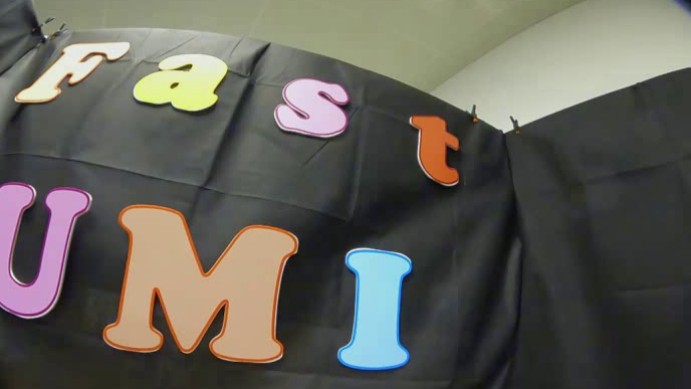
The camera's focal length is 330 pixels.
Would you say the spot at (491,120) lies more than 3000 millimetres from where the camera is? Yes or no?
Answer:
No
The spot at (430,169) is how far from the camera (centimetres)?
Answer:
85.4 centimetres or so.
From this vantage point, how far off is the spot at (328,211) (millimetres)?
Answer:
It's 666 millimetres away.
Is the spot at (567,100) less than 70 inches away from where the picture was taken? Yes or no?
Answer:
Yes
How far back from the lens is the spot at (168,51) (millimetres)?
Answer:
About 696 millimetres.
